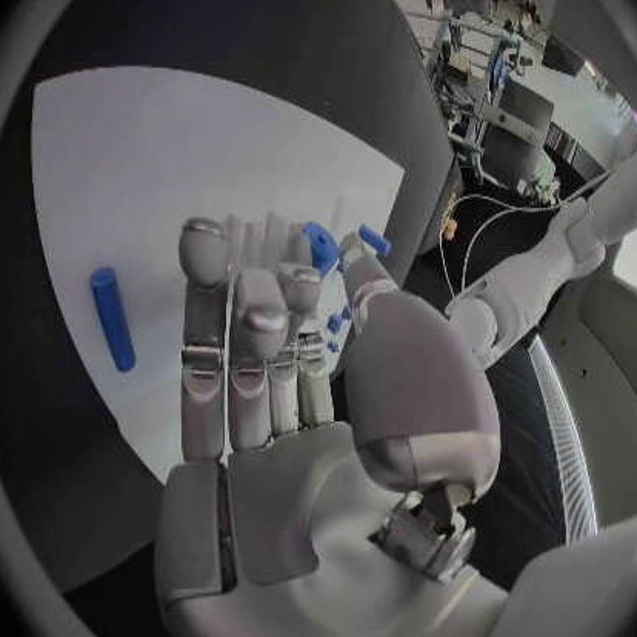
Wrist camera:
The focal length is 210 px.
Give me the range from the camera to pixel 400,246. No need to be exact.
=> 45 centimeters
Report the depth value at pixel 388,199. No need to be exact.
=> 28 centimeters
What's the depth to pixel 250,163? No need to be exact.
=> 11 centimeters
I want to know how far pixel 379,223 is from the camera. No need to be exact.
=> 29 centimeters
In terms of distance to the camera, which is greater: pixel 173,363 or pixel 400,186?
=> pixel 400,186
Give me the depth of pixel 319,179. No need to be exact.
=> 16 centimeters
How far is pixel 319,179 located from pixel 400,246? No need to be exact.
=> 35 centimeters
